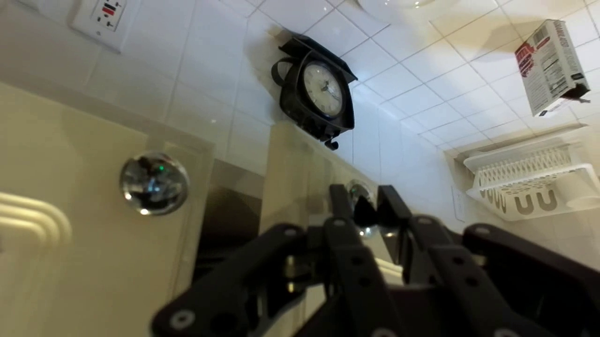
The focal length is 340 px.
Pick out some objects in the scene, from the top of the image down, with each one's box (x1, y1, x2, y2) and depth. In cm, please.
- white electrical outlet: [71, 0, 140, 52], 49.2 cm
- cardboard food box: [515, 20, 590, 117], 64.3 cm
- black kitchen scale: [271, 35, 357, 150], 71.9 cm
- white dish rack: [464, 127, 600, 221], 106.0 cm
- white electrical outlet: [451, 186, 466, 222], 118.0 cm

